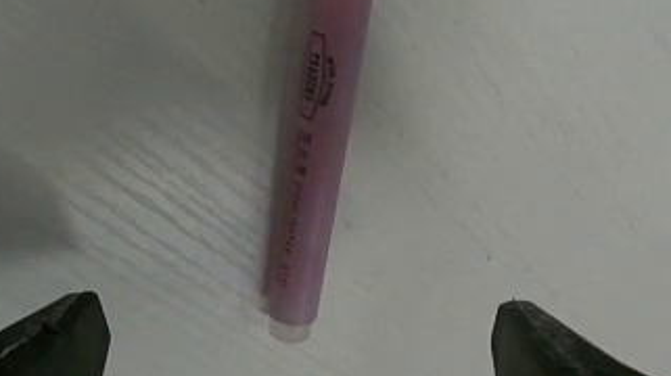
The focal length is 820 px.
Estimate the distance between the camera and the pink highlighter at (320, 97). Give it in cm. Roughly is fine. Leave out the unit.
16
is it lined up with the pink highlighter at (320, 97) within 5 centimeters or not
Reply YES or NO.
YES
